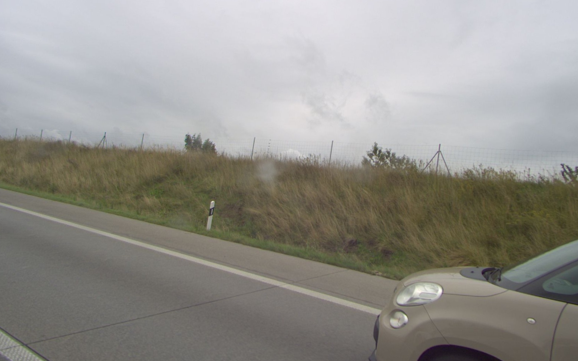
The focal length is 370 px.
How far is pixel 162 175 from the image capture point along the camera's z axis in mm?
21727

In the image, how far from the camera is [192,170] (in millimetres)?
21453

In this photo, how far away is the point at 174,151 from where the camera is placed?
80.1 ft

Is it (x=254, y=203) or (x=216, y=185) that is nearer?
(x=254, y=203)

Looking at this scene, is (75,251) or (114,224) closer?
(75,251)

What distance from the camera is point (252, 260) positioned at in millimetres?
8269

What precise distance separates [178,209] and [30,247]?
1158 centimetres

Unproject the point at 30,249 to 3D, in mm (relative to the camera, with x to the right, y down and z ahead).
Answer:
(-4513, 1165, 6529)

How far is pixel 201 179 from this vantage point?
811 inches

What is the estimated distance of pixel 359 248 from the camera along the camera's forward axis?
1257 cm

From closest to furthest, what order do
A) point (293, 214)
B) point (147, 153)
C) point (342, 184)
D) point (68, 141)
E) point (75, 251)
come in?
point (75, 251) < point (293, 214) < point (342, 184) < point (147, 153) < point (68, 141)

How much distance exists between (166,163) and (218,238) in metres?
13.4

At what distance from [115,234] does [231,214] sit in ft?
25.2

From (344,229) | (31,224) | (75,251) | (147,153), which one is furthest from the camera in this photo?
(147,153)

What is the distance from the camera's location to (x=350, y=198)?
14839 mm

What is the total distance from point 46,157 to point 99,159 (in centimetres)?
610

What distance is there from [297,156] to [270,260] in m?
11.0

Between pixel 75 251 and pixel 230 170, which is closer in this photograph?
pixel 75 251

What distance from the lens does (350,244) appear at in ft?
41.9

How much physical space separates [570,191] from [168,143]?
2181 centimetres

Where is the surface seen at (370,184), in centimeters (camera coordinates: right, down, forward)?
(352, 18, 1562)

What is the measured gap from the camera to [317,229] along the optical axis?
1361 cm

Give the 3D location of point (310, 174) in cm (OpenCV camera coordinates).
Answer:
(105, -31, 1784)
